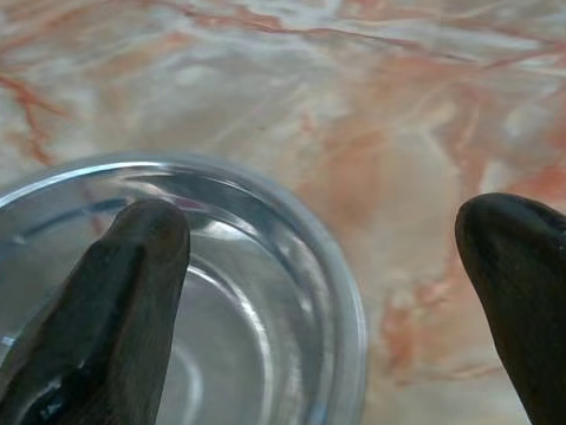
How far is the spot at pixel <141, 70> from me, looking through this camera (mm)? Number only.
325

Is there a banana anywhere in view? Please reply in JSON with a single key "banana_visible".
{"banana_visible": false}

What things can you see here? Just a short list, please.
A shiny metal bowl, a marble-patterned surface, two black gripper fingers

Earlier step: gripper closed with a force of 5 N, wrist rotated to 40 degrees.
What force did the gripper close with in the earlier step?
5 N

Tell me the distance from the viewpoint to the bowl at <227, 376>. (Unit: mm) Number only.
165

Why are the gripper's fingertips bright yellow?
They're not yellow; they're black.

